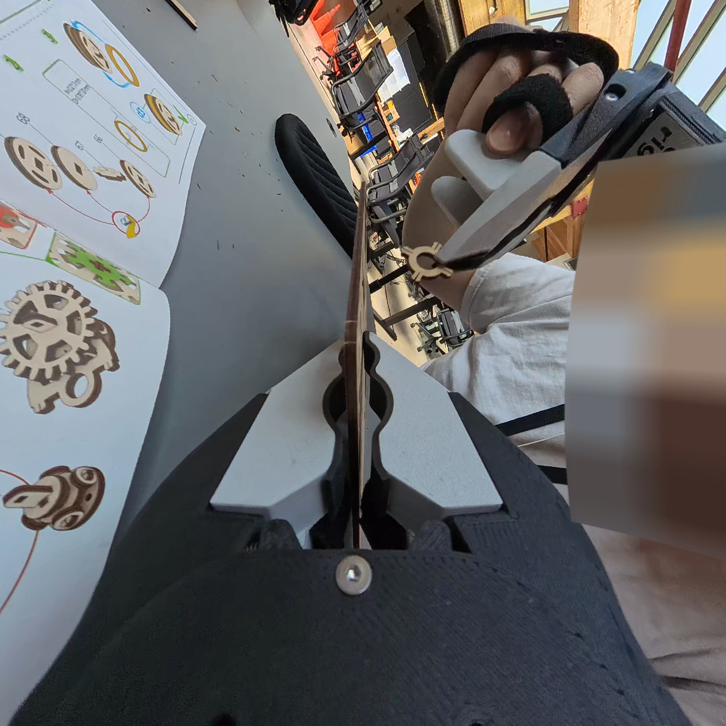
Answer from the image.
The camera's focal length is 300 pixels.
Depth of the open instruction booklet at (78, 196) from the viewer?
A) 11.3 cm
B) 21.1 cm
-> A)
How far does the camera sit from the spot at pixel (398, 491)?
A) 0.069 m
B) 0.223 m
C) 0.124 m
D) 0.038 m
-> A)
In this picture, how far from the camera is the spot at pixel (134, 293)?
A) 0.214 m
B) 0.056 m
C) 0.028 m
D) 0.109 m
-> D)
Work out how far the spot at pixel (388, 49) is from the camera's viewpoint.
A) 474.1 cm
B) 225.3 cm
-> A)
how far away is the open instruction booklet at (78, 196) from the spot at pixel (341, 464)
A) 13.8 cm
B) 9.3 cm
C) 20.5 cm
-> A)
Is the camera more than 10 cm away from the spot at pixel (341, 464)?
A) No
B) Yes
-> A)
